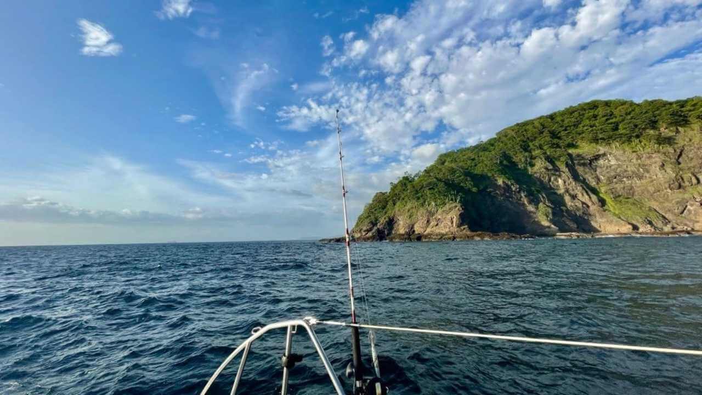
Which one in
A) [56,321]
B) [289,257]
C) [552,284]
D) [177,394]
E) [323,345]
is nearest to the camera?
[177,394]

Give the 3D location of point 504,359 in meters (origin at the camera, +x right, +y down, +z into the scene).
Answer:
(4.04, 4.26, 7.56)

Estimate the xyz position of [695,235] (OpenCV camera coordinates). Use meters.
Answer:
(80.99, 8.83, 67.38)

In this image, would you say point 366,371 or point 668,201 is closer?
point 366,371

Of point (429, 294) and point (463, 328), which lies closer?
point (463, 328)

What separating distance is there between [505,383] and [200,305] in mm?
13485

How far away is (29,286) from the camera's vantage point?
21609 millimetres

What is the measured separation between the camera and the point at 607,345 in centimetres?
339

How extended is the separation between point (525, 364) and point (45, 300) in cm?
2327

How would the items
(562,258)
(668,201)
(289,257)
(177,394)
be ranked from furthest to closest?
(668,201), (289,257), (562,258), (177,394)

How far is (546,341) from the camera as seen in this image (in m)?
3.81

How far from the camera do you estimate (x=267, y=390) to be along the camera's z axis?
653 cm

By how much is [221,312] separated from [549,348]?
1238 cm

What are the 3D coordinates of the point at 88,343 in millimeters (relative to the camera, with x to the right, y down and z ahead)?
(-8952, 4986, 9781)

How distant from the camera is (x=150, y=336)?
33.8ft

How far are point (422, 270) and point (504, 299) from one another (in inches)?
420

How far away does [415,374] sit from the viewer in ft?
22.8

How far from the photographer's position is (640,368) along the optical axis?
22.4 feet

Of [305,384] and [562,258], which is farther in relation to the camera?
[562,258]

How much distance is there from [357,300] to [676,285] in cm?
1619

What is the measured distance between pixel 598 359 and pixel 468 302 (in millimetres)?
5573

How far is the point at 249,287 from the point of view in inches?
734

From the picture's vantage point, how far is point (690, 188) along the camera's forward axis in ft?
251
